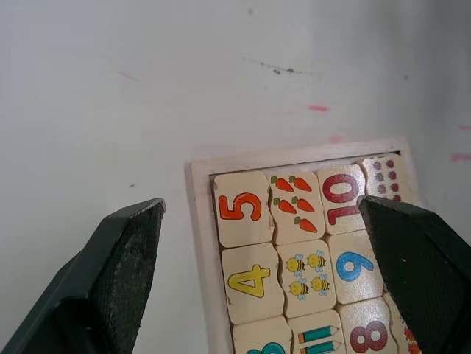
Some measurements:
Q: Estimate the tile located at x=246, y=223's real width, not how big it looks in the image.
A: I'd say 0.026 m.
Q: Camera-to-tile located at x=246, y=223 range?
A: Maybe 0.146 m.
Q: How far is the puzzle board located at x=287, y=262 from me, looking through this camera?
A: Approximately 0.146 m.
